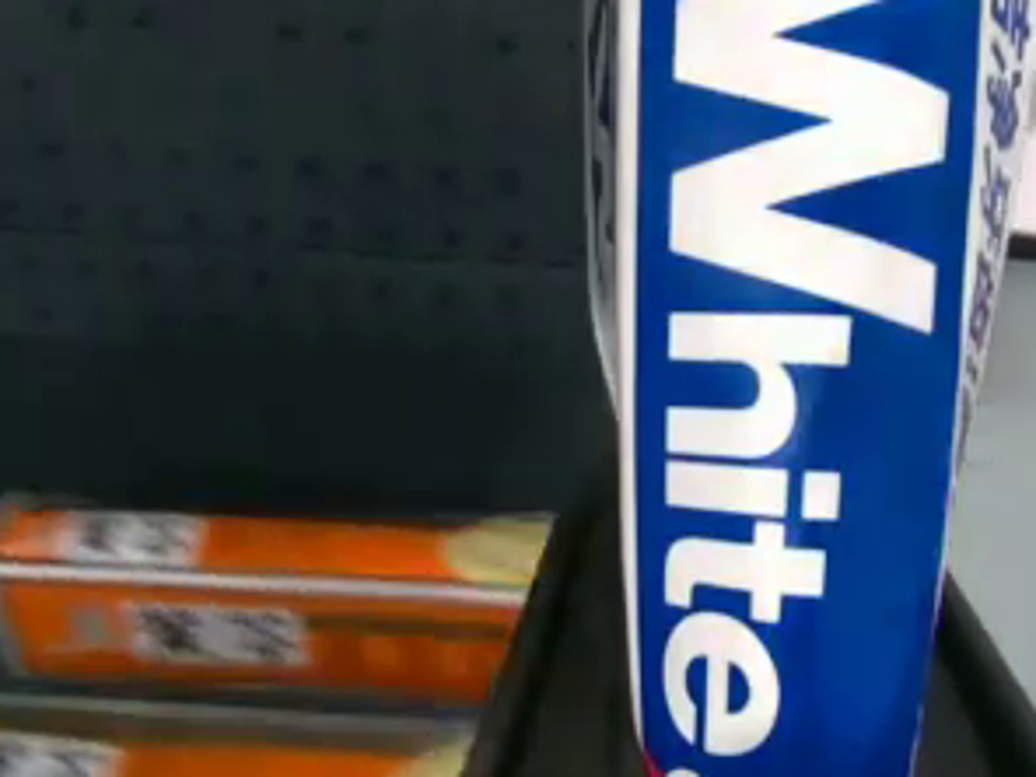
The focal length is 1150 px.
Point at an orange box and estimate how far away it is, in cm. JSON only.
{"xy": [187, 600], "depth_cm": 31.1}
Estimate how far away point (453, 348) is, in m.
0.45
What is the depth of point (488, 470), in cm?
41.8
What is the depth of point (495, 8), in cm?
36.3
